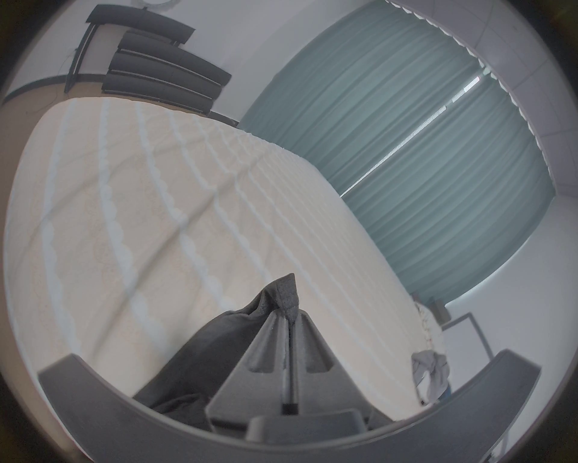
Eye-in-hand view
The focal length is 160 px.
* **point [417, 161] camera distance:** 42 in
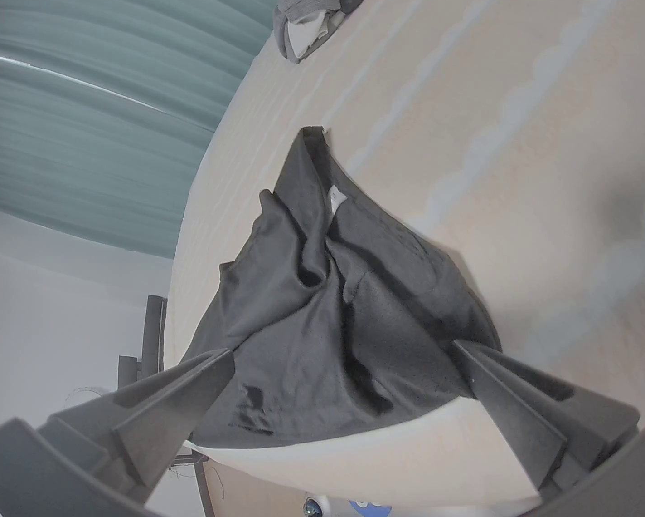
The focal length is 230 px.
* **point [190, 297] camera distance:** 22 in
